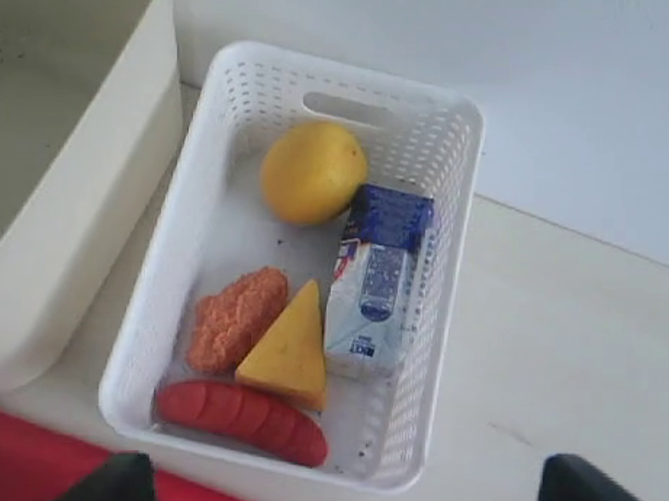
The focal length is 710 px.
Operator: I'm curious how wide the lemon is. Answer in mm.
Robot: 62 millimetres
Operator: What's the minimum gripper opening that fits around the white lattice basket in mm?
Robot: 146 millimetres
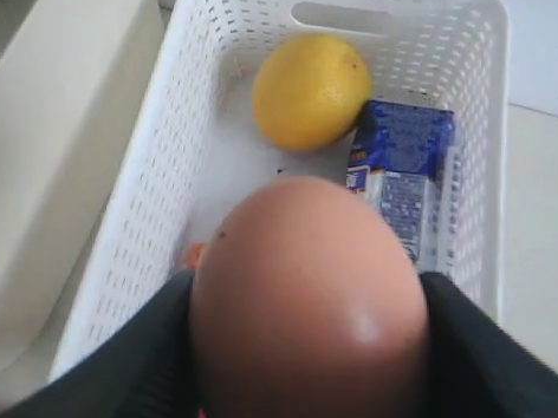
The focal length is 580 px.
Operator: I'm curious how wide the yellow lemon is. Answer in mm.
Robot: 56 millimetres
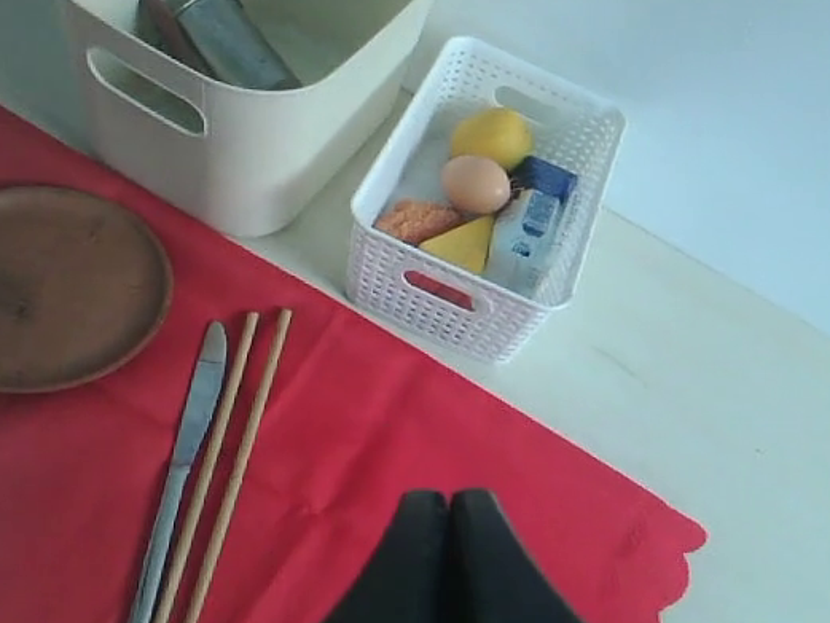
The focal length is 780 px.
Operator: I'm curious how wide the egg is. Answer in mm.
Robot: 49 millimetres
